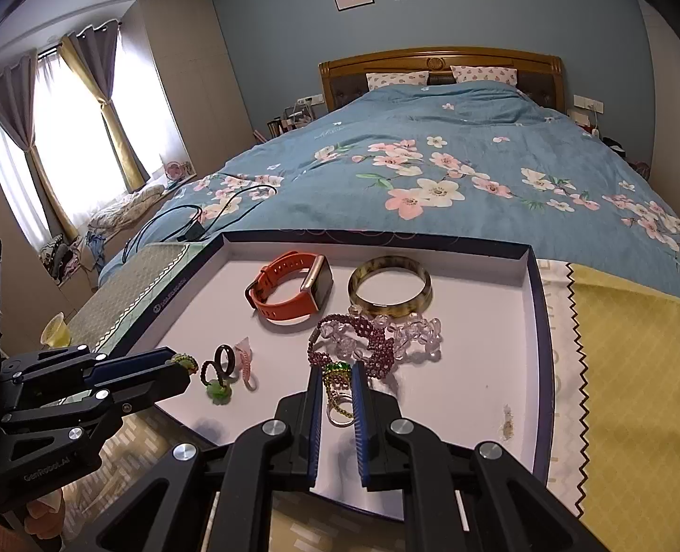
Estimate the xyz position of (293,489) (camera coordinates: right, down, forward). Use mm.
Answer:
(-12, 57, 61)

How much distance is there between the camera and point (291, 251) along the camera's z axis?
25.3cm

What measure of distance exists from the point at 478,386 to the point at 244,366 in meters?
0.151

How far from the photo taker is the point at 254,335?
0.682ft

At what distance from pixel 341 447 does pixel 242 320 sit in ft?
0.442

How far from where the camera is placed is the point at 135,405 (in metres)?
0.102

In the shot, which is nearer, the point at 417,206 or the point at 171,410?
the point at 171,410

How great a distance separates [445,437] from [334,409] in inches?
2.49

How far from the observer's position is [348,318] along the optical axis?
0.598 feet

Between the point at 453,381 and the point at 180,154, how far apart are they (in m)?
2.652

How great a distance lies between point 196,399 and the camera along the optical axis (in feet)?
0.562

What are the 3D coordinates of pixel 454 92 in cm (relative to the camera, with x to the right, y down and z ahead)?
(68.4, -111.8, 138.2)

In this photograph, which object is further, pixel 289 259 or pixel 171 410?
pixel 289 259

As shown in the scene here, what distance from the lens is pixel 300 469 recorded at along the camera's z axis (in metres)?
0.063

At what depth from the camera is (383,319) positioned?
17.5cm

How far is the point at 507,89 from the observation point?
1227mm
